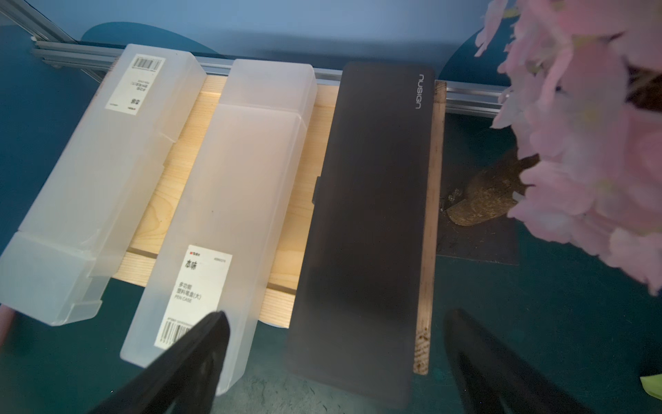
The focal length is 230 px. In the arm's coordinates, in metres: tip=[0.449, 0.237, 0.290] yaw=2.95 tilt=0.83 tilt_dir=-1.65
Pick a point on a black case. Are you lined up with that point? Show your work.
Black case: pixel (341, 285)
Spot straight below the gripper: (340, 318)
Gap right in the picture ≈ 0.000 m
Gap up in the picture ≈ 0.018 m
Picture right, in the arm's axes = (cos(yaw), sin(yaw)) = (cos(2.95), sin(2.95)) = (-0.982, 0.190)
Picture up, in the arm's axes = (-sin(yaw), cos(yaw)) = (-0.190, -0.982)
Move = gap right × picture right + gap up × picture up = 0.000 × (-0.982, 0.190) + 0.018 × (-0.190, -0.982) = (-0.003, -0.018) m
Target = tip + move = (0.449, 0.237) + (-0.003, -0.018) = (0.446, 0.219) m
Distance to move = √((-0.003)² + (-0.018)²) = 0.018 m
Lined up (within 0.02 m)? 0.018 < 0.02, so yes
